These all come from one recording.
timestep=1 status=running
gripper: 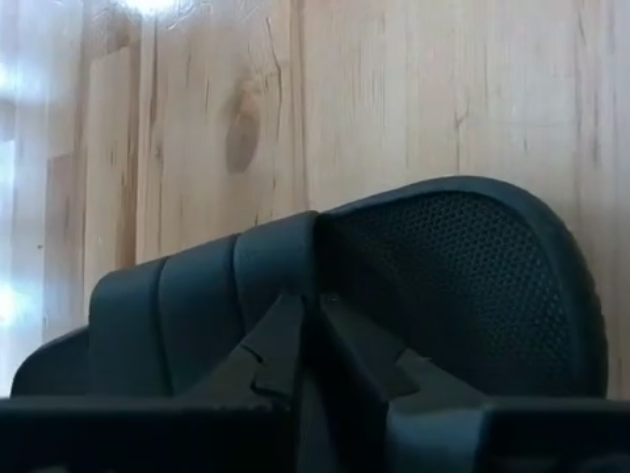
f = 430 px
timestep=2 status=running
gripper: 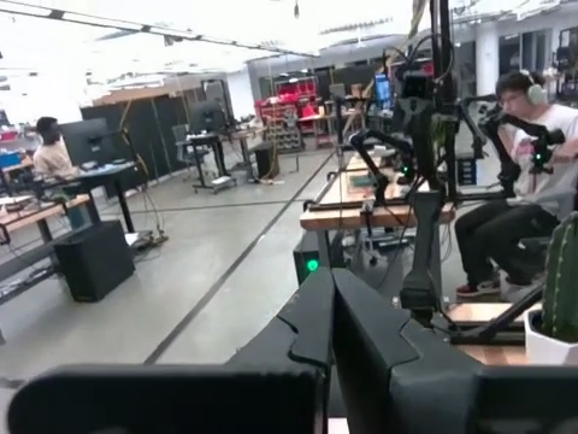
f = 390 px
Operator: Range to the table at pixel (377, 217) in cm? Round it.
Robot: 204 cm
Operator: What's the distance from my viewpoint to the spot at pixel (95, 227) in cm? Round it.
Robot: 397 cm
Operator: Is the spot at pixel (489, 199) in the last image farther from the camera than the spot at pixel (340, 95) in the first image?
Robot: yes
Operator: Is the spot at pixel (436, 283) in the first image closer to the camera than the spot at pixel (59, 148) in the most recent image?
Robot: yes
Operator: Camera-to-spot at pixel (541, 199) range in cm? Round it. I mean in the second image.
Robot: 213 cm
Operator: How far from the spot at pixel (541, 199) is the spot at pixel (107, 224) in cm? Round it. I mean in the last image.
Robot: 372 cm
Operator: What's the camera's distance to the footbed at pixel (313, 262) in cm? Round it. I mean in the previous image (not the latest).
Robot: 10 cm
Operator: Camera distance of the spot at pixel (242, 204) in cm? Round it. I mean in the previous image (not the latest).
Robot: 17 cm
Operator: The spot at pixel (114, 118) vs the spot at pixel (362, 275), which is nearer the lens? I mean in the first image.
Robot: the spot at pixel (362, 275)
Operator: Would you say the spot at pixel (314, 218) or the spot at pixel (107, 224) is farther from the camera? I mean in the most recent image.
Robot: the spot at pixel (107, 224)
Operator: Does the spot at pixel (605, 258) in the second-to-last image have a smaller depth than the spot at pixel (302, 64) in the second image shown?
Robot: yes
